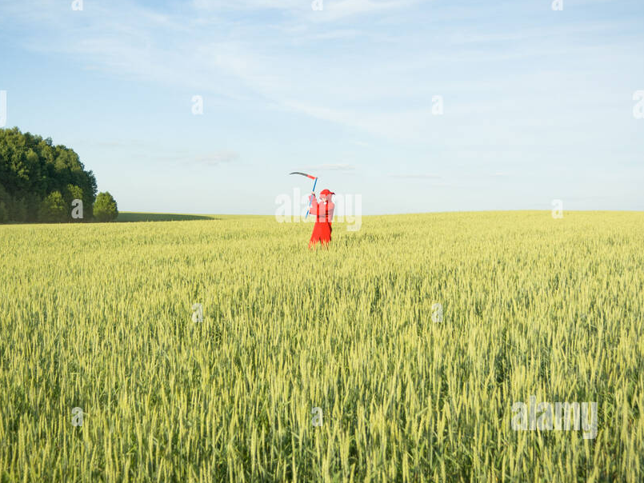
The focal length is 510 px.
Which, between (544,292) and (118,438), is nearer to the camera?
(118,438)

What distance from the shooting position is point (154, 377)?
3743 mm

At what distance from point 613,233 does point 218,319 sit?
19319mm

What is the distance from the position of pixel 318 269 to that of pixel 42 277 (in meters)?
5.09

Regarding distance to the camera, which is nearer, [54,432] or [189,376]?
[54,432]

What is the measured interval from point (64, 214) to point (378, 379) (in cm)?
6836

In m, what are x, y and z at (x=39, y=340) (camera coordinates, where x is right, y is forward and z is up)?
(-2.81, 5.05, -0.99)

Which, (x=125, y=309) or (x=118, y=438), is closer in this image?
(x=118, y=438)

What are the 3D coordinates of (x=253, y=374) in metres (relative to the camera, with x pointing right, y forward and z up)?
(-0.53, 3.91, -1.03)

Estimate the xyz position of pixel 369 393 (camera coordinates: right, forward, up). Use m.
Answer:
(0.31, 3.35, -1.01)

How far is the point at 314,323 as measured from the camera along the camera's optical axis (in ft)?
17.7

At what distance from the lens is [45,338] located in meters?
4.94

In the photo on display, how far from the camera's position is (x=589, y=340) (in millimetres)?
4659

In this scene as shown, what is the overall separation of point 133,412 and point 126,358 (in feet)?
3.97

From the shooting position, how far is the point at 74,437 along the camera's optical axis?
9.15 feet

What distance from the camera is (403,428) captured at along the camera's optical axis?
2878 millimetres

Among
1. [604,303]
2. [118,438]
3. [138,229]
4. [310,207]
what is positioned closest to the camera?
[118,438]

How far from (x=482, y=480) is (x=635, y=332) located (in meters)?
3.40

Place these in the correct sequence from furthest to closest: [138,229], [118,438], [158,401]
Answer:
[138,229] → [158,401] → [118,438]

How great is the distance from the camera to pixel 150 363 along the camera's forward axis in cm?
398

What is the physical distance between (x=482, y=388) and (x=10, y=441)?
2.90 m

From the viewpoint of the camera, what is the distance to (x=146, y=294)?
7.34 m

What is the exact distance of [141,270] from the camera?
1017cm
